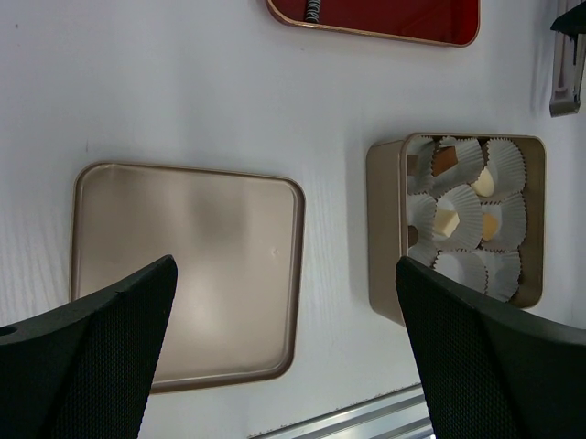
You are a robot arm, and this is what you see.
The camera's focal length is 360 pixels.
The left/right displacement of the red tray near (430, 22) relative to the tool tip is 15.1 cm right.
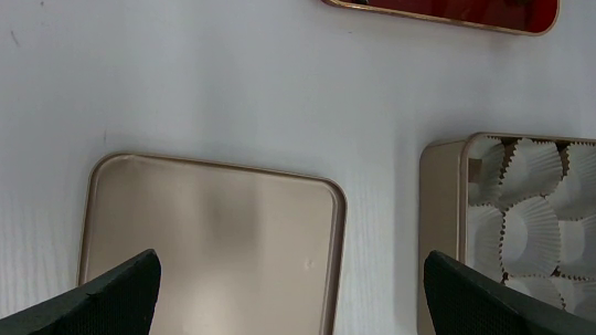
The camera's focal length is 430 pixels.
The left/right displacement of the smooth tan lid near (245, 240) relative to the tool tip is 3.7 cm left.
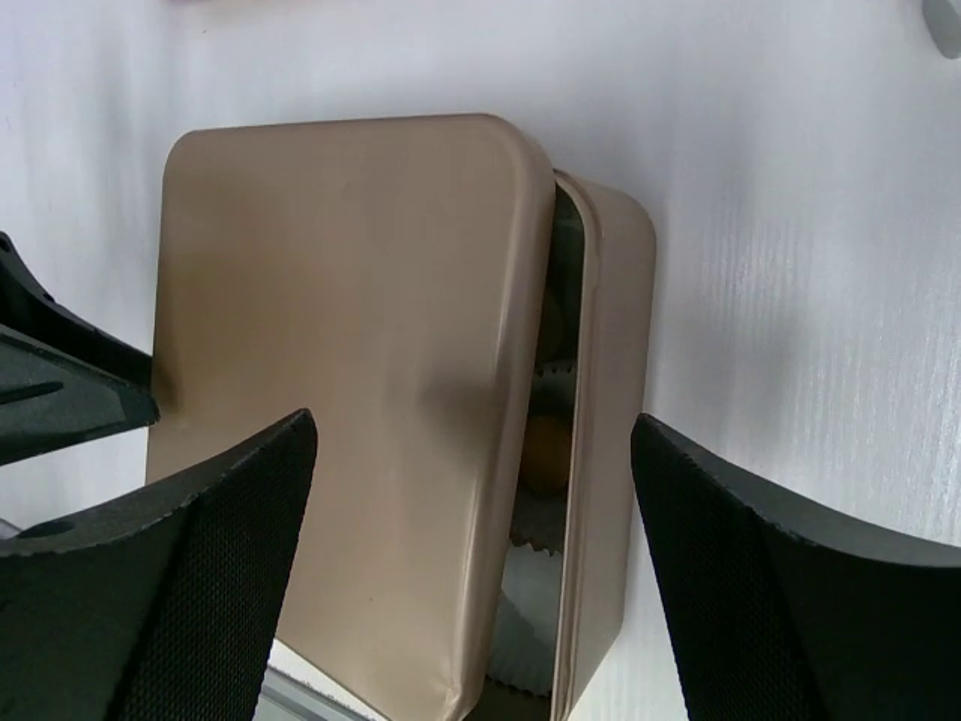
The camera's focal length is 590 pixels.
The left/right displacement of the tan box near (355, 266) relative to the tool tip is 3.7 cm left.
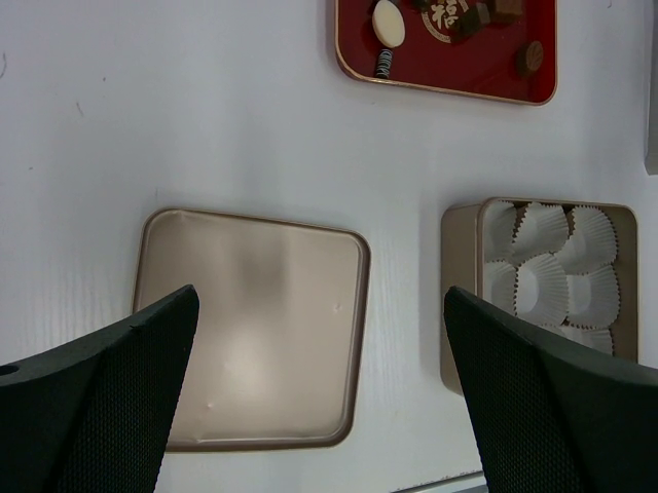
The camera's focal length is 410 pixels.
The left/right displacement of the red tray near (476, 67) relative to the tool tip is 15.3 cm right.
